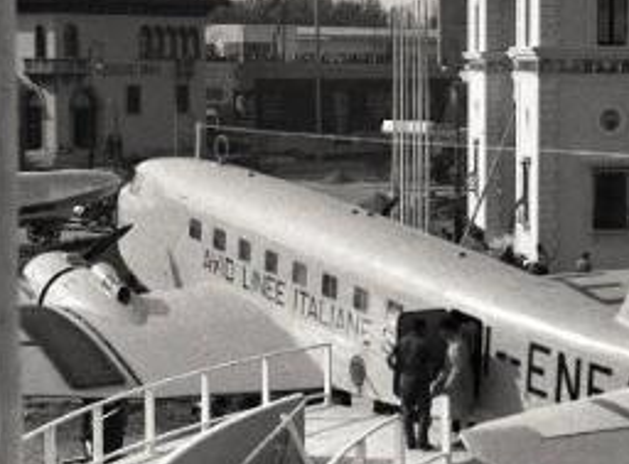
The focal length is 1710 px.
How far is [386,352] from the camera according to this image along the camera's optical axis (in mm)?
23016

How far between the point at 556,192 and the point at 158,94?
3789 centimetres

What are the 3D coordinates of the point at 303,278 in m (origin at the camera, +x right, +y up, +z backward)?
(-0.16, -0.70, -25.56)

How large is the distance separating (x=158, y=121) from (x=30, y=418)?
4391 cm

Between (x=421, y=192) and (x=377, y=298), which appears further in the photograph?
(x=421, y=192)

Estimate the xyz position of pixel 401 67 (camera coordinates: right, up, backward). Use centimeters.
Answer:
(252, 475, -4953)

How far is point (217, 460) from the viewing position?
1756 cm

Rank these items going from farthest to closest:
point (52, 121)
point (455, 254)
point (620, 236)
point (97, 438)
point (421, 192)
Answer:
point (52, 121)
point (421, 192)
point (620, 236)
point (455, 254)
point (97, 438)

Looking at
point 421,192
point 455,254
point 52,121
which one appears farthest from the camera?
point 52,121

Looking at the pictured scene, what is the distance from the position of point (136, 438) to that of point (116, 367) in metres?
3.91

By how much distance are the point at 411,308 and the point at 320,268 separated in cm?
287

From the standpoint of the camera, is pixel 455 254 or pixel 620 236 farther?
pixel 620 236

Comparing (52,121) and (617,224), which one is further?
(52,121)

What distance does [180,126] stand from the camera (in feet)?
245

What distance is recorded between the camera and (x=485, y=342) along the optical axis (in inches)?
804

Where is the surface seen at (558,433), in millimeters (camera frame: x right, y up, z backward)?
(1973, -1626, -13713)

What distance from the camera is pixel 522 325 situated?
20.0m

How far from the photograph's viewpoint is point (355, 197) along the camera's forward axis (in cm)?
5657

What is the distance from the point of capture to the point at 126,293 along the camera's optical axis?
27241 millimetres

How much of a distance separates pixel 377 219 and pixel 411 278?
2.96 m

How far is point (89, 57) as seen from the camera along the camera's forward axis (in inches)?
2864

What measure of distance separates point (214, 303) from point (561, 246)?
14019mm

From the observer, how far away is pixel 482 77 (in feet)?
155
